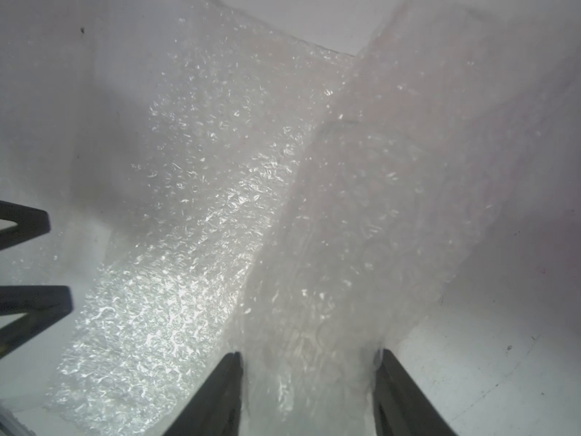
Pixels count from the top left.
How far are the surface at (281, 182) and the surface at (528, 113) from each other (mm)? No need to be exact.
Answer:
141 mm
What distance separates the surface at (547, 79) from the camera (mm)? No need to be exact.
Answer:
135 mm
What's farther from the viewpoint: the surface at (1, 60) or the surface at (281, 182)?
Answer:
the surface at (1, 60)
